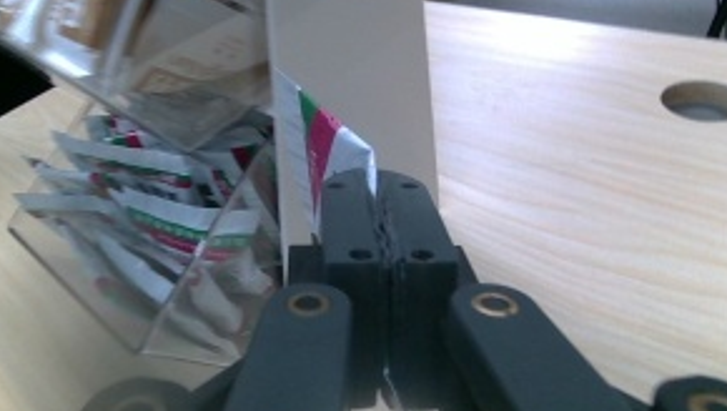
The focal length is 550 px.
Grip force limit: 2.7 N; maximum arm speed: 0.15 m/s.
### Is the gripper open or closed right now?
Closed on a packet

### Relative to the surface at (36, 224), how far back does the surface at (455, 109) sit? In cm, please. Roughly is fine.
about 16 centimeters

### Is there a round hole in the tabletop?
Yes

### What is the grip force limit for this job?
2.7 N

### Identify whichever of the surface at (455, 151) and the box seen at (154, 131) lies farther from the camera.
the surface at (455, 151)

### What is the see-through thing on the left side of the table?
It is a clear plastic holder filled with small packets.

### how far away is the box seen at (154, 131) from the surface at (455, 151)
In cm, please. Roughly is fine.
about 24 centimeters

